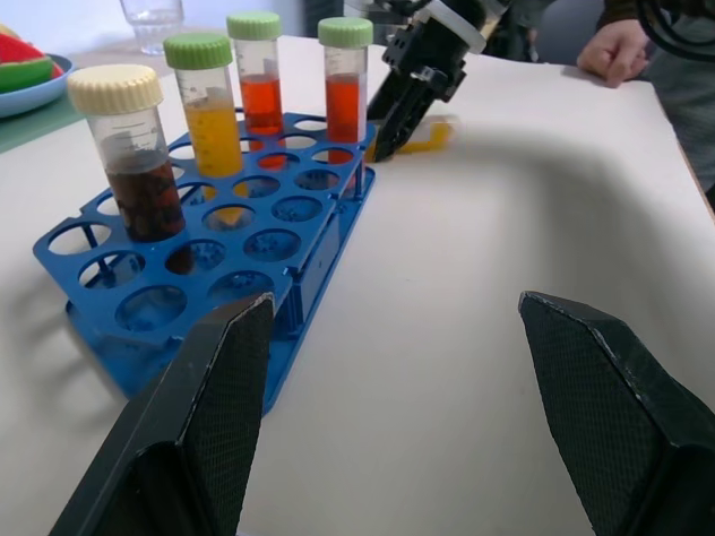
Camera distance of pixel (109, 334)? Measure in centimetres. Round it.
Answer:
17
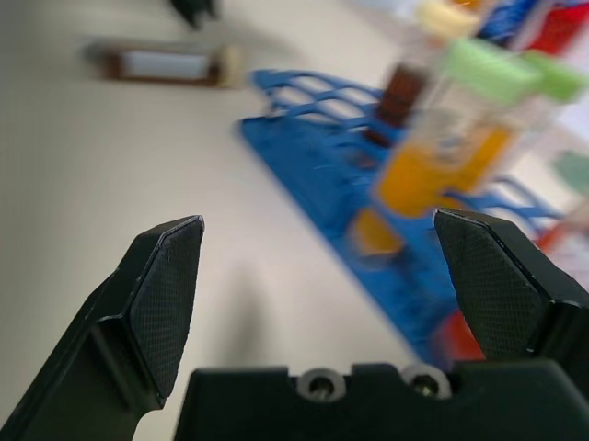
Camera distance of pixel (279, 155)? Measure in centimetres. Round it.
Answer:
23
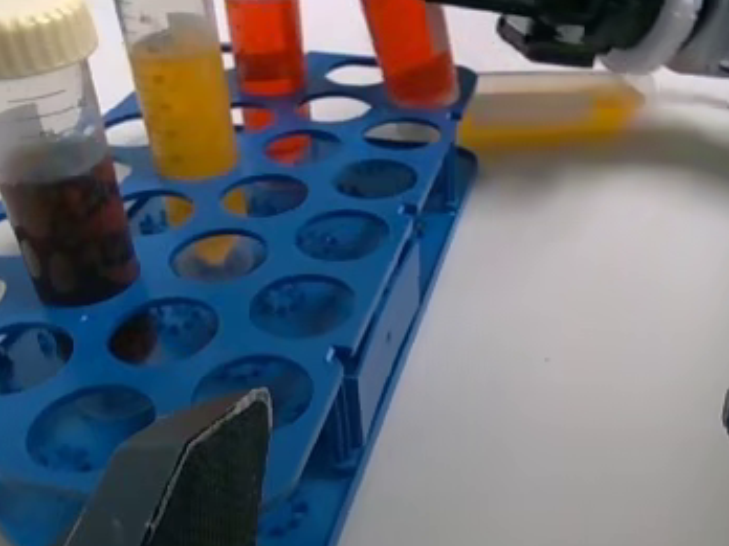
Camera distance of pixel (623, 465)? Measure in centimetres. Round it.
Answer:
22
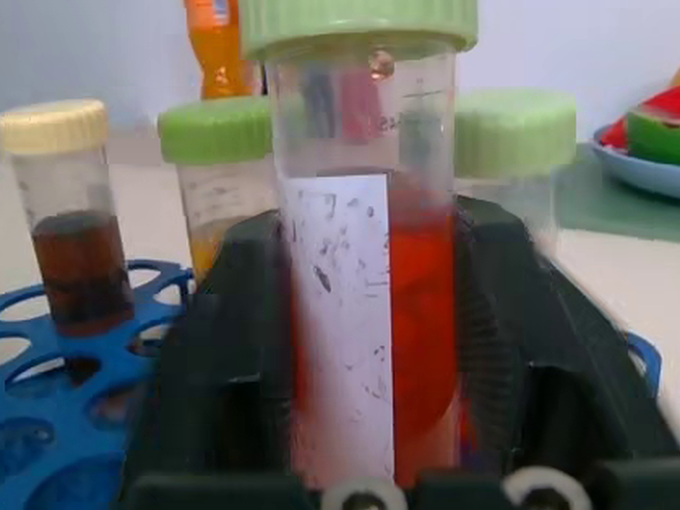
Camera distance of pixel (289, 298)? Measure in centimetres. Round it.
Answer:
8
